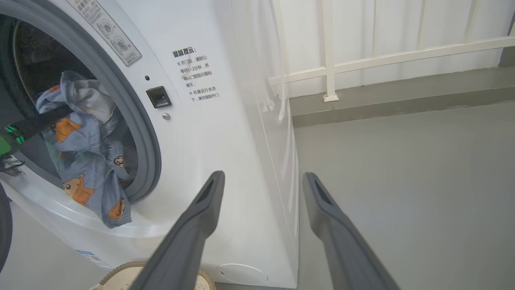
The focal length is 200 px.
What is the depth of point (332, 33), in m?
0.779
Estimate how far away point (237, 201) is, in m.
0.259
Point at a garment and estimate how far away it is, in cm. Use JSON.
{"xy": [90, 142], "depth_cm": 27.2}
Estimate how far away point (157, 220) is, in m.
0.361
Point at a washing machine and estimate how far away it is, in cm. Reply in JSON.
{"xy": [183, 57], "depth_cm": 16.3}
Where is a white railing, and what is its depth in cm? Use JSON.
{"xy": [326, 71], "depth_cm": 86.0}
